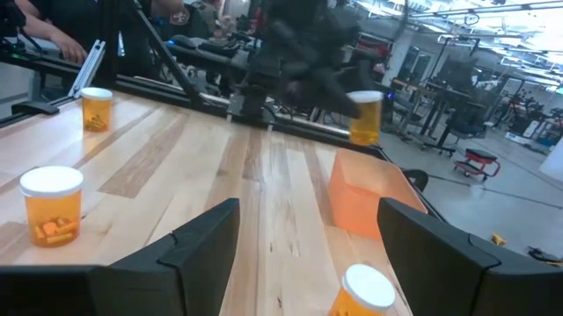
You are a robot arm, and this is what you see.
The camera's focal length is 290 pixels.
Question: Work out how far the pill bottle at pixel (49, 183) is from the cap at pixel (97, 93).
Answer: 27.8cm

Question: how long is the pill bottle at pixel (49, 183)
Answer: I'd put the pill bottle at pixel (49, 183) at 7.7cm.

Question: Tell me which of the cap at pixel (97, 93) and the pill bottle at pixel (49, 183) sits nearer to the lens.
Answer: The pill bottle, by the look of it.

